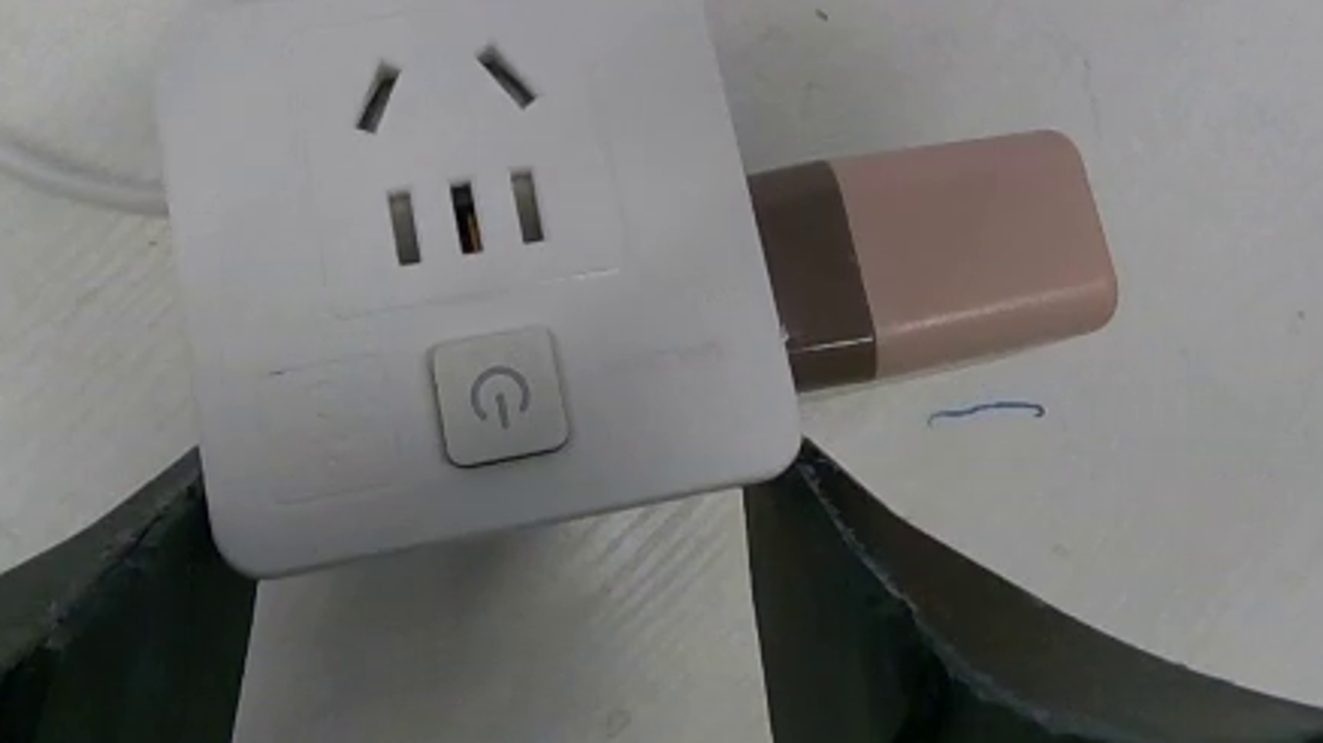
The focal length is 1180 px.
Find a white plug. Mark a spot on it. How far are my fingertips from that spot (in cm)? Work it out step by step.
Where the fingertips would meet: pixel (513, 443), depth ≈ 14.8 cm
White plug: pixel (475, 267), depth ≈ 12.0 cm
Ahead = object depth − fingertip depth = 12.0 − 14.8 = -2.8 cm
Right of the fingertips ≈ -0.2 cm
Down from the fingertips ≈ -2.2 cm
Total distance = √(ahead² + right² + down²) = √((-2.8)² + (-0.2)² + (-2.2)²) = 3.6 cm
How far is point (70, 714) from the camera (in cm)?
8.7
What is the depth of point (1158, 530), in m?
0.221
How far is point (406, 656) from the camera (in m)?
0.187
